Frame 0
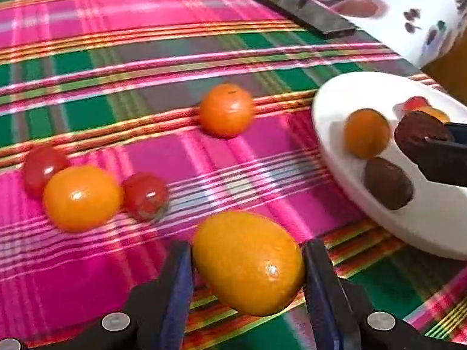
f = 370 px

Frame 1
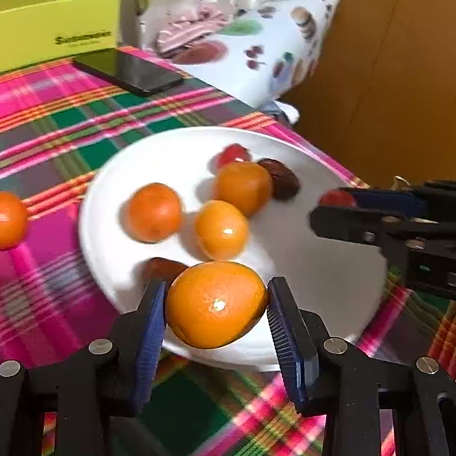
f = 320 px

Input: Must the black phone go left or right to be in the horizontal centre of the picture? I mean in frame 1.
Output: Right
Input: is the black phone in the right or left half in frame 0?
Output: Right
